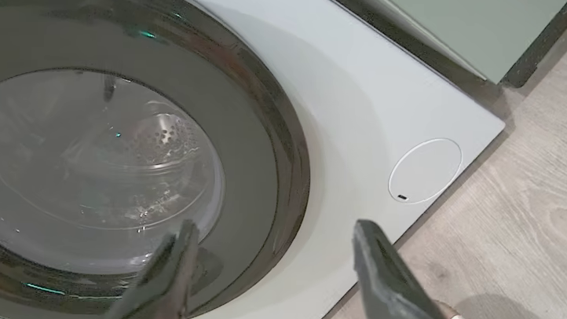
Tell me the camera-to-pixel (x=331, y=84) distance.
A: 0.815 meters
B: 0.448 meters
B
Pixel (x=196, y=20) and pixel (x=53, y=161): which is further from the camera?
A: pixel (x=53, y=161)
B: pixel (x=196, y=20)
A
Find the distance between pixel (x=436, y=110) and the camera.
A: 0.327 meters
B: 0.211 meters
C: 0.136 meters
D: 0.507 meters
D
